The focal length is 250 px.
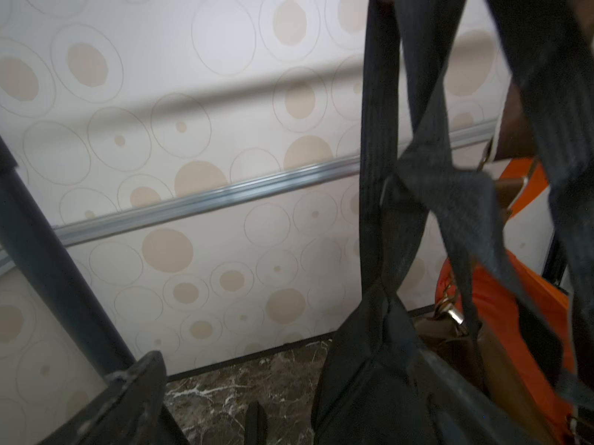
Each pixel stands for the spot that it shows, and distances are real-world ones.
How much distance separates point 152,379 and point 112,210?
51.7cm

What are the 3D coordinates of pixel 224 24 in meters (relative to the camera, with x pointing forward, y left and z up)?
(0.398, 0.117, 0.300)

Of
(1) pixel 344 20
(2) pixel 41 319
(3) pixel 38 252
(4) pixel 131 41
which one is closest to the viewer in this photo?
(3) pixel 38 252

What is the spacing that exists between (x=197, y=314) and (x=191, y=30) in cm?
55.5

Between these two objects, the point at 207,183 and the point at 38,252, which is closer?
the point at 38,252

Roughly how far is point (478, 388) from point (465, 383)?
7.56 inches

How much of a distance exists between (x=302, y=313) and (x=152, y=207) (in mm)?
436

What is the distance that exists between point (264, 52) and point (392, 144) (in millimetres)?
391

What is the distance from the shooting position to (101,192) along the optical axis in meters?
0.467

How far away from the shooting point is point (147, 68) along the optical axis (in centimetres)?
40.3

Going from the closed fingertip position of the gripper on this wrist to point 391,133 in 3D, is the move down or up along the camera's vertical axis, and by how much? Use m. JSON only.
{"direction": "up", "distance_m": 0.092}

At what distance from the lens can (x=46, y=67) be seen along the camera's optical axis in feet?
1.248

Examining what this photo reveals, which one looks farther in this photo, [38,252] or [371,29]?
[38,252]

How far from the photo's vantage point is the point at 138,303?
574 millimetres

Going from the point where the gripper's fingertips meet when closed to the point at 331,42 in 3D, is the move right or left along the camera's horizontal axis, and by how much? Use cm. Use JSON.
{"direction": "right", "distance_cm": 6.2}

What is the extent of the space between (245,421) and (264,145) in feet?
1.697

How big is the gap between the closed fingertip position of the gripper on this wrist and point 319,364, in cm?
57.5

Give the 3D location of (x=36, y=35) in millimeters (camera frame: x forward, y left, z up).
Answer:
(364, 394, 266)

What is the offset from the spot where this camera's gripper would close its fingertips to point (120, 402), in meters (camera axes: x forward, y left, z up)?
(-0.027, 0.047, 0.003)

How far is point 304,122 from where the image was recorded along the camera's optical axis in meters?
0.478

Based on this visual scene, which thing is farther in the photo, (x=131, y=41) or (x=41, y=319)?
(x=41, y=319)

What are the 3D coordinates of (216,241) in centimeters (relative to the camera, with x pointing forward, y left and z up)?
(54.6, 17.9, -4.0)

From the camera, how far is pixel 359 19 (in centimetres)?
42.8

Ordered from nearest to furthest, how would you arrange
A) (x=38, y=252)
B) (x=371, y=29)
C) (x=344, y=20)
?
1. (x=371, y=29)
2. (x=38, y=252)
3. (x=344, y=20)

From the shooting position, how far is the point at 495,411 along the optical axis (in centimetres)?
6.5

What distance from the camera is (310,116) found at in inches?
18.76

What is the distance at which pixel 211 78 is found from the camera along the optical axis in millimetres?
423
